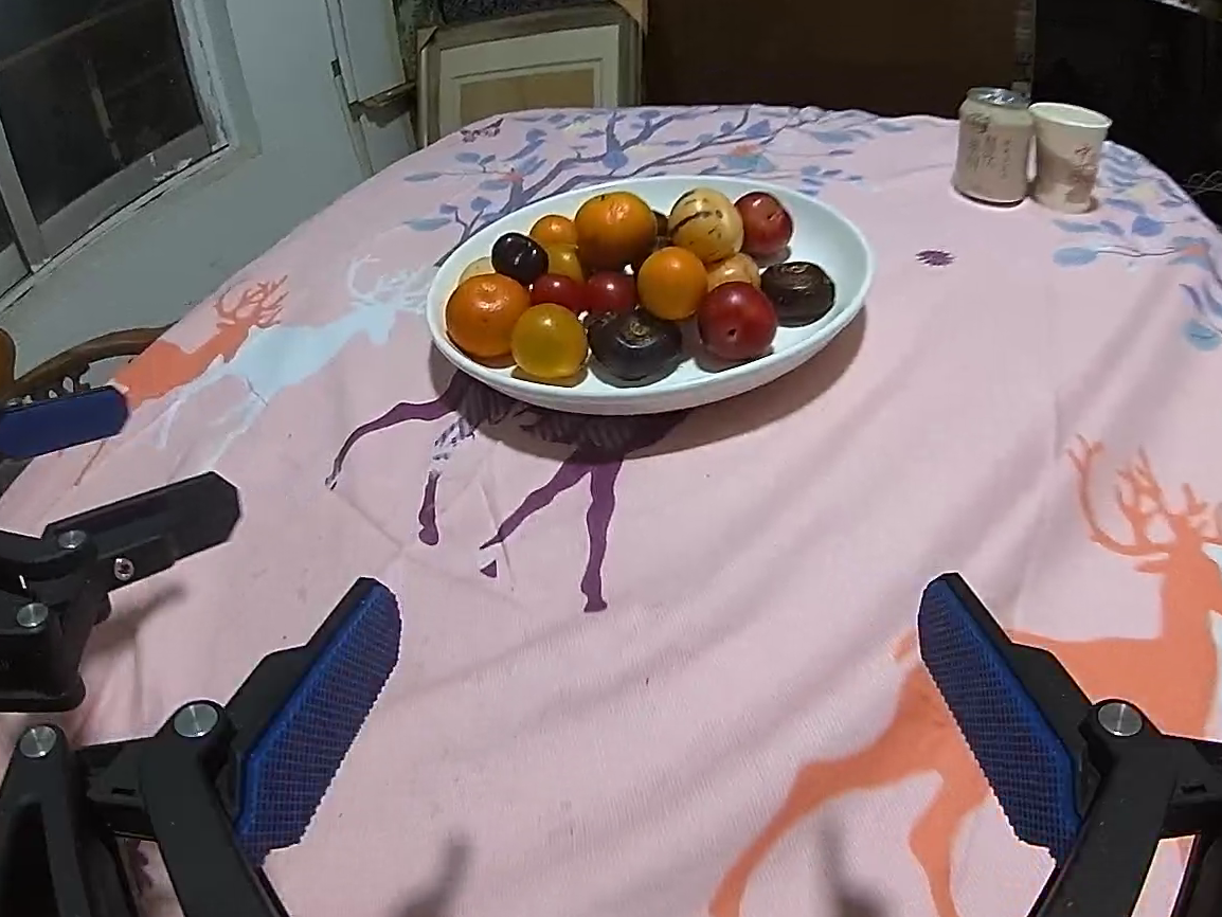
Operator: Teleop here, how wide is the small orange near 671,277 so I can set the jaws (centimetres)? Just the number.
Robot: 3.3
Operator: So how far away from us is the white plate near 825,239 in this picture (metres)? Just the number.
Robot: 0.390
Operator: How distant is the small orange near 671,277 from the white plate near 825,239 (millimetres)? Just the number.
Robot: 132
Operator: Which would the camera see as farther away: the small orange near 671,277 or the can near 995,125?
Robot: can
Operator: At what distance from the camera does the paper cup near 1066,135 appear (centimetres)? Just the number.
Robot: 42.4
